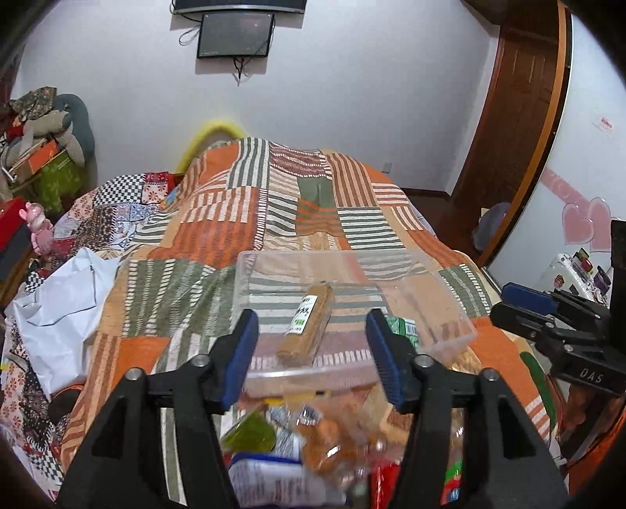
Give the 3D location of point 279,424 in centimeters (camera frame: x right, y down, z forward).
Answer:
(-3.2, 15.8, 18.0)

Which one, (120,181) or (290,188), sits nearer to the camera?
(290,188)

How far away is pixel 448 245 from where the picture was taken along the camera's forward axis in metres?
1.56

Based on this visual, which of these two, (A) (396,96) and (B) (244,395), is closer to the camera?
(B) (244,395)

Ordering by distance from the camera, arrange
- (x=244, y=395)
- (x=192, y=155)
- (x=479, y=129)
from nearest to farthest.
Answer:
1. (x=244, y=395)
2. (x=192, y=155)
3. (x=479, y=129)

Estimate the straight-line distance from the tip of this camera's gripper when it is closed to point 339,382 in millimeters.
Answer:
120

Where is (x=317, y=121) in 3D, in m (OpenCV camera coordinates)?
(0.020, -0.838, 1.374)

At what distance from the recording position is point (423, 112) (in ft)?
4.89

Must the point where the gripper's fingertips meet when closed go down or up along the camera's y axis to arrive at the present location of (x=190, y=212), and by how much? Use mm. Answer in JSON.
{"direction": "up", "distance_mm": 124}

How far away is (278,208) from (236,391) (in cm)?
48.5

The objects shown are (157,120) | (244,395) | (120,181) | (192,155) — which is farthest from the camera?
(192,155)

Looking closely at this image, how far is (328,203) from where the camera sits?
0.62m

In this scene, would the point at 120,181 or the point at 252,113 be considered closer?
the point at 120,181

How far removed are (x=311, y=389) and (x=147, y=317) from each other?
0.22 m

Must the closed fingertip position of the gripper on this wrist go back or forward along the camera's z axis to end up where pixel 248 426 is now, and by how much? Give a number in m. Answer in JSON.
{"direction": "forward", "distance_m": 0.023}

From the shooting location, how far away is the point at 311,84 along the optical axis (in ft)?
3.90

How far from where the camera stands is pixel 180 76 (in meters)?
0.91

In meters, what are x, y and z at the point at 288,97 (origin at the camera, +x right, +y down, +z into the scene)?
(-0.149, -0.926, 1.217)

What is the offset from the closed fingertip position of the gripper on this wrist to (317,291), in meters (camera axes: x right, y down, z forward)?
(0.005, 0.012, 0.159)

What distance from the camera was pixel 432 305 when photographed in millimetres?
293

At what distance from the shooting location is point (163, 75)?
0.86 metres

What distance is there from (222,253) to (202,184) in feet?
1.07

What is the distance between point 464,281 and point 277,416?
0.37 meters

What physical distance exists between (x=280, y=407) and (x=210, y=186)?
50.7 centimetres

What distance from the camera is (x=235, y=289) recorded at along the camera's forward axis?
23.4cm

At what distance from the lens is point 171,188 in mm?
762

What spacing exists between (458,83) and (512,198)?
3.390ft
